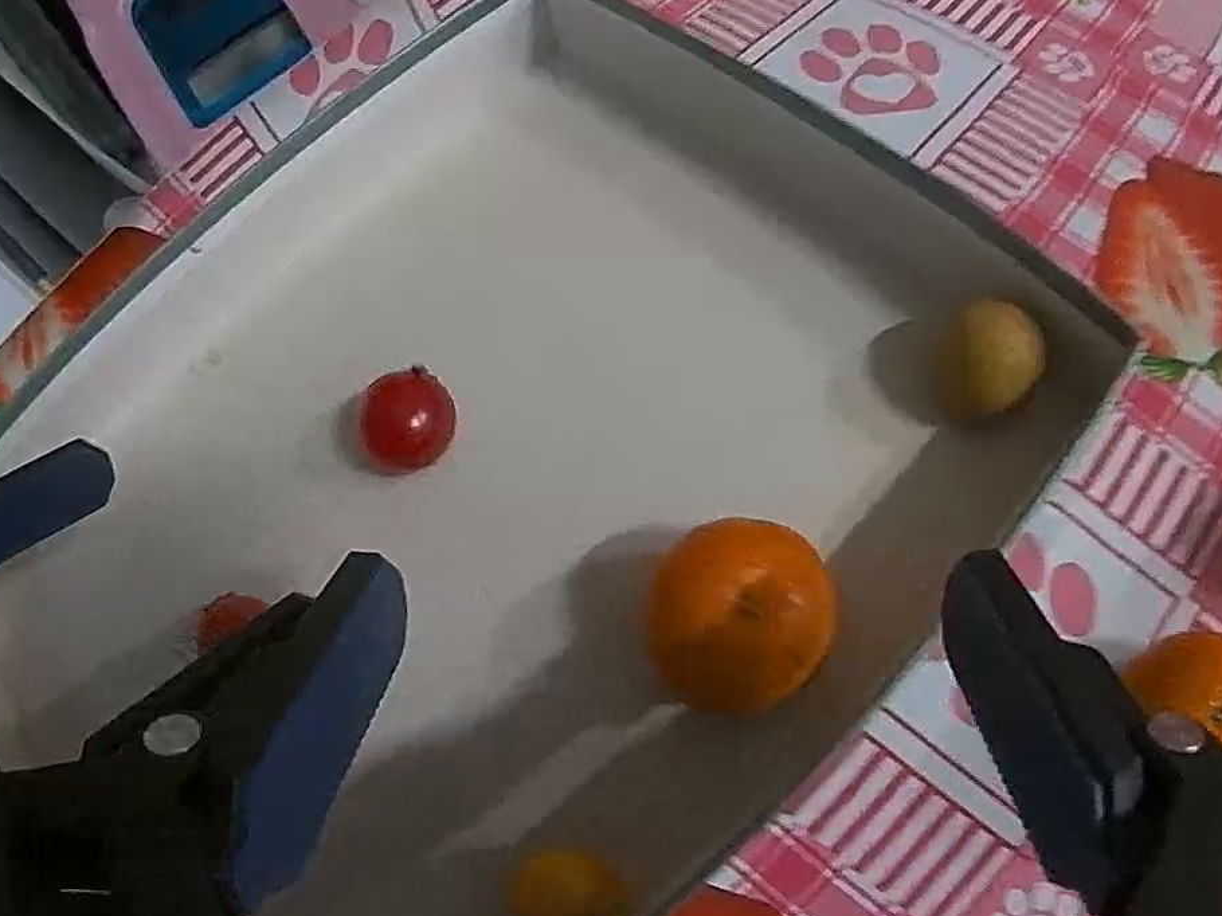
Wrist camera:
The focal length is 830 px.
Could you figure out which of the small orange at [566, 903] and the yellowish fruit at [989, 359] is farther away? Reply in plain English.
Of the small orange at [566, 903] and the yellowish fruit at [989, 359], the one with the larger depth is the yellowish fruit.
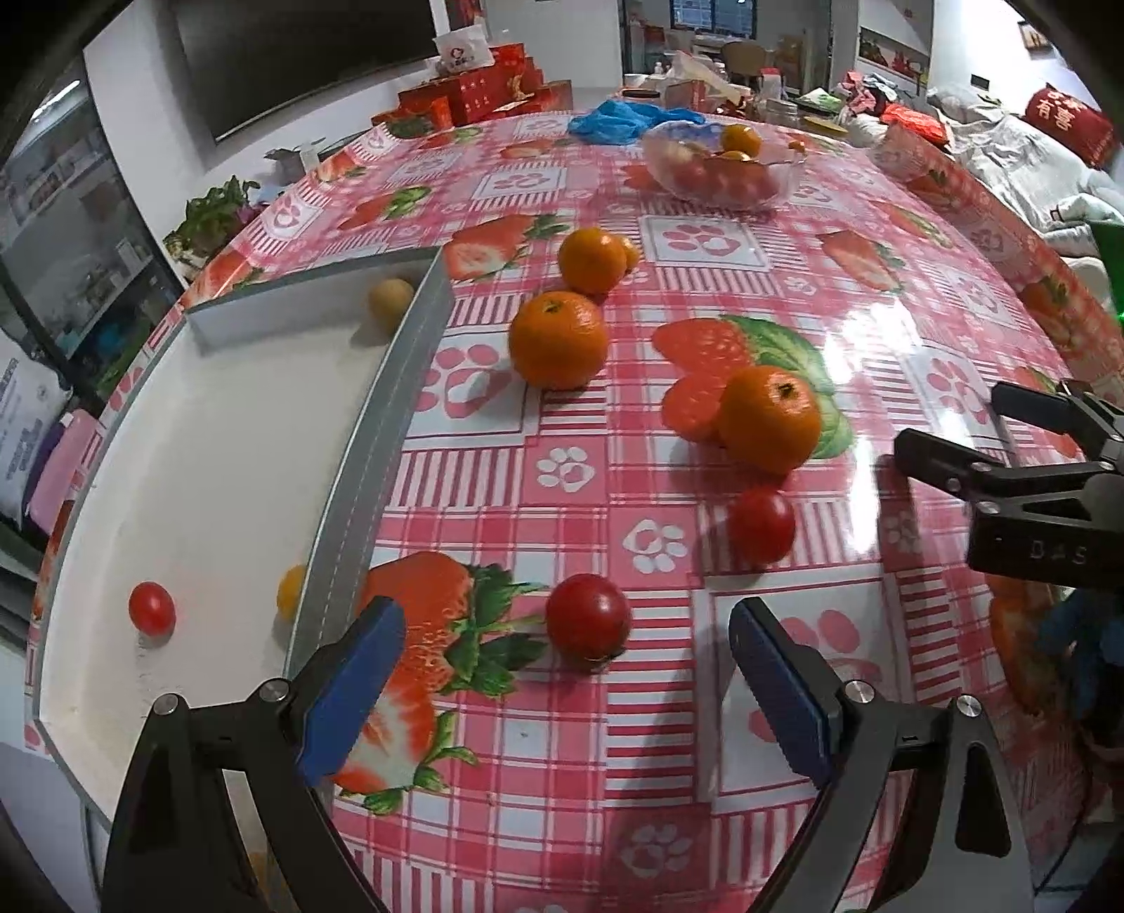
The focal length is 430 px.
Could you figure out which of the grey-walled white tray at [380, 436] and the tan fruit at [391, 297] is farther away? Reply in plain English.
Of the grey-walled white tray at [380, 436] and the tan fruit at [391, 297], the one with the larger depth is the tan fruit.
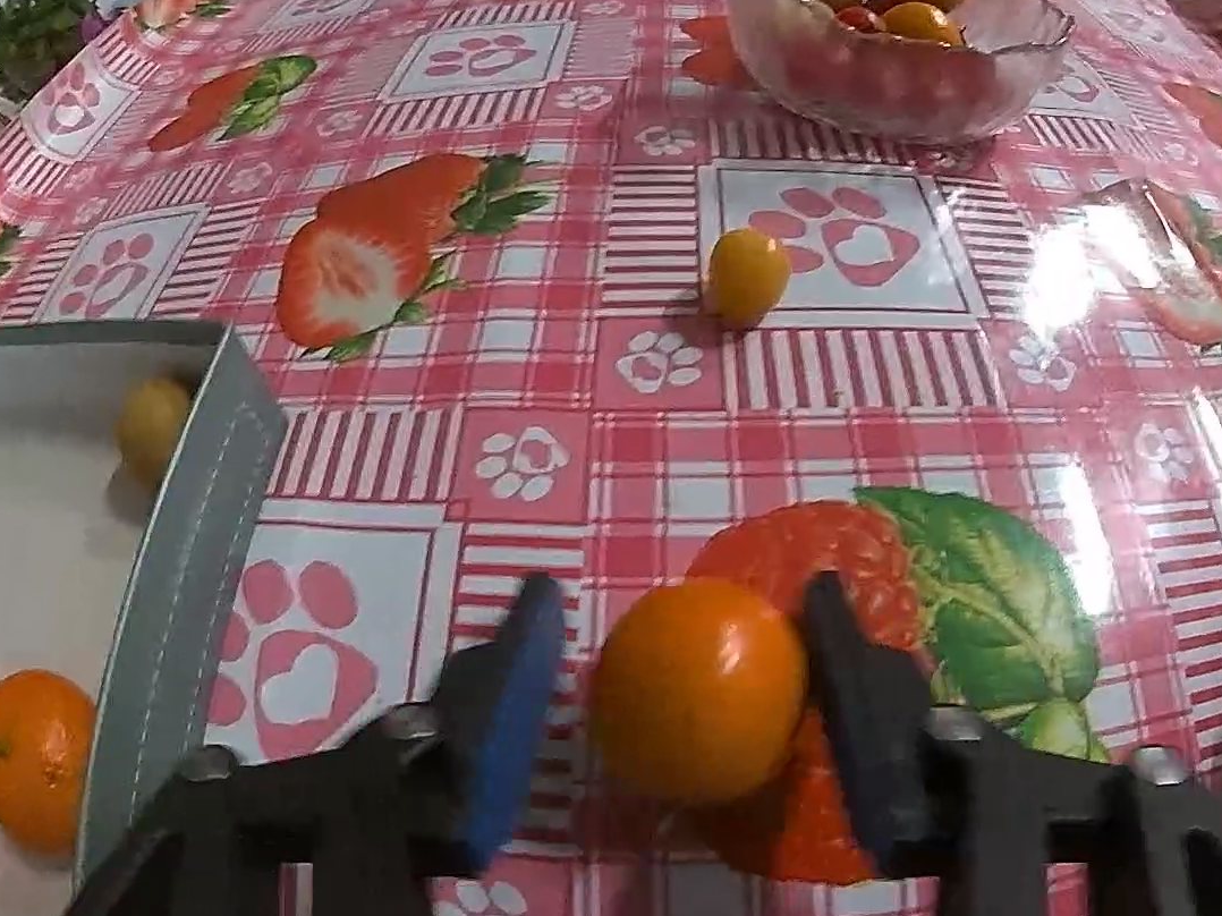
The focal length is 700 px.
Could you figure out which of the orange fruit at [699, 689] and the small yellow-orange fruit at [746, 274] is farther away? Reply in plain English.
Of the orange fruit at [699, 689] and the small yellow-orange fruit at [746, 274], the one with the larger depth is the small yellow-orange fruit.
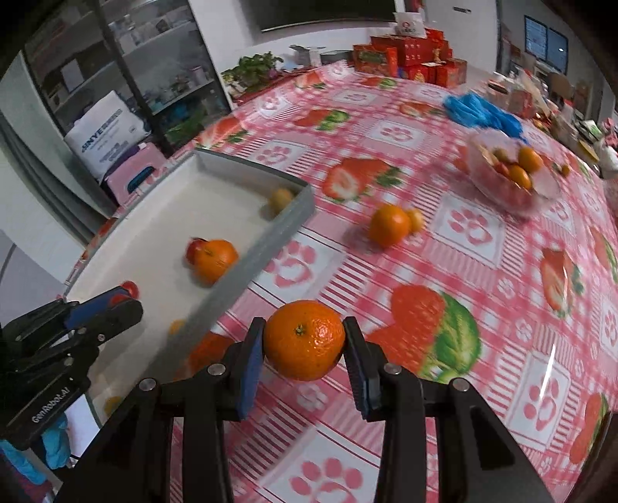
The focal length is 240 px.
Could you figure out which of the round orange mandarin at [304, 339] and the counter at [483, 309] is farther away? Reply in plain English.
Of the round orange mandarin at [304, 339] and the counter at [483, 309], the one with the larger depth is the counter.
